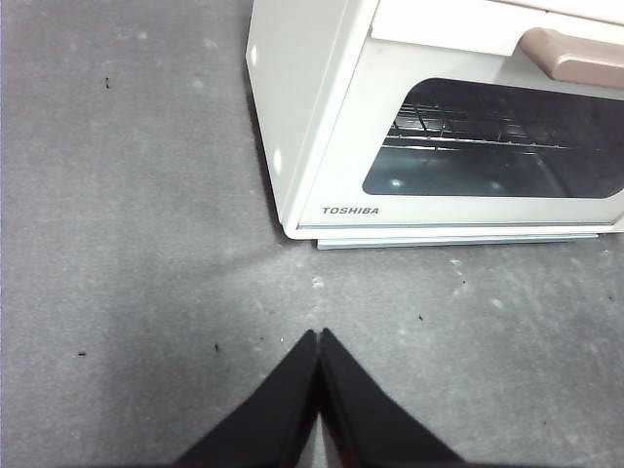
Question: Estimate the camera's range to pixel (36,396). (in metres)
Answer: ~0.233 m

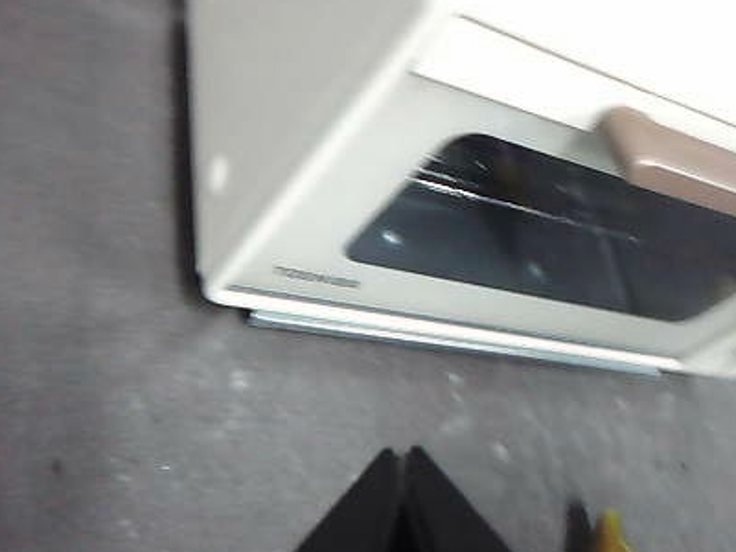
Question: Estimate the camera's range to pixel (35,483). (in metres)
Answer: ~0.311 m

